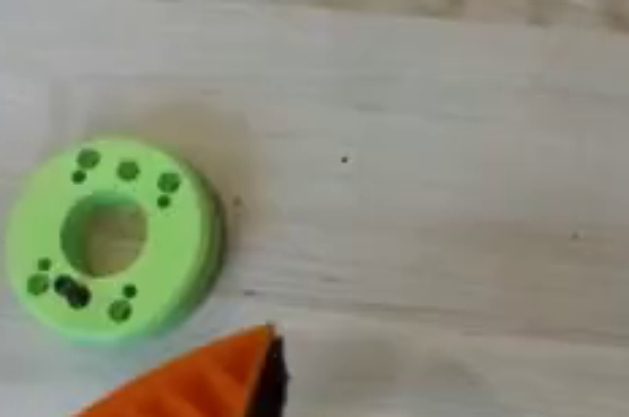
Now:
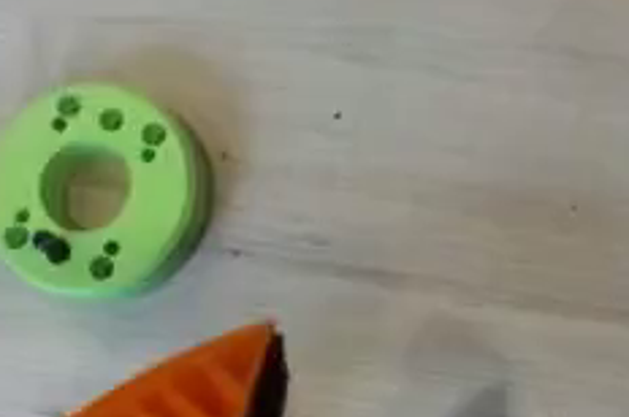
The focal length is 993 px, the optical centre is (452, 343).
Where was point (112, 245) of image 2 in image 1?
[130, 288]
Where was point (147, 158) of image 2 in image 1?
[163, 204]
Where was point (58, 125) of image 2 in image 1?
[78, 177]
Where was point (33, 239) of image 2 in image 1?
[54, 285]
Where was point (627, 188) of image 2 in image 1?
[625, 217]
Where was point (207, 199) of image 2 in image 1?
[221, 242]
